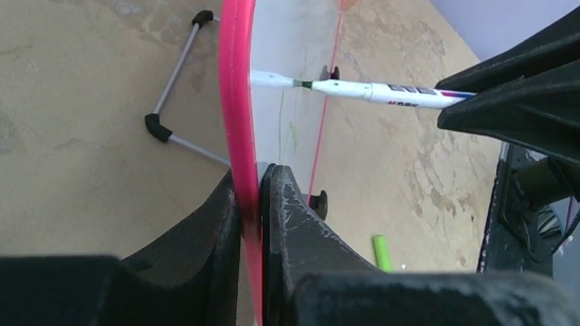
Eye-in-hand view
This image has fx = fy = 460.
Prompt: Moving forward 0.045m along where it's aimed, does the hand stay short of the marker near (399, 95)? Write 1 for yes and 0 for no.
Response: 1

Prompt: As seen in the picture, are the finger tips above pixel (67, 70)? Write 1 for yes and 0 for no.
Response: 0

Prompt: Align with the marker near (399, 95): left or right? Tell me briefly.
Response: right

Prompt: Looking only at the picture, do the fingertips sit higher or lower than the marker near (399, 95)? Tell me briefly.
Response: In the picture, the fingertips appear lower than the marker near (399, 95).

